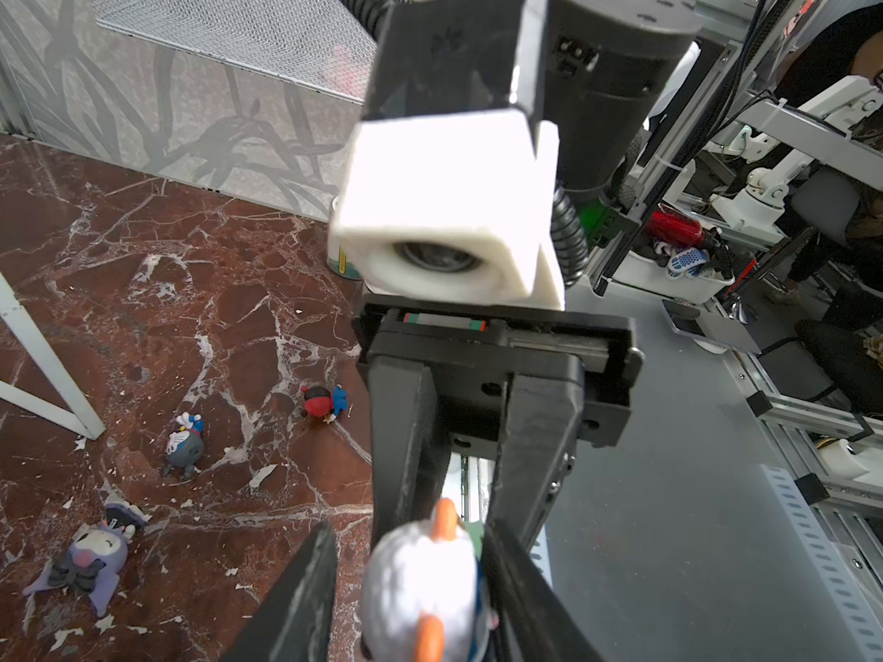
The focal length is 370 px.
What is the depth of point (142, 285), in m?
0.45
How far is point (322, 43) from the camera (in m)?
0.47
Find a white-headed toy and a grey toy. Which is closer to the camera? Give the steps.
White-headed toy: pixel (421, 622), depth ≈ 7.3 cm
Grey toy: pixel (186, 439), depth ≈ 32.5 cm
Comparison: 7.3 < 32.5
Answer: white-headed toy
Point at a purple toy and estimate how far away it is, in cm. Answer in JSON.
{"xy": [87, 566], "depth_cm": 25.4}
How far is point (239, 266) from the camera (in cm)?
51.2
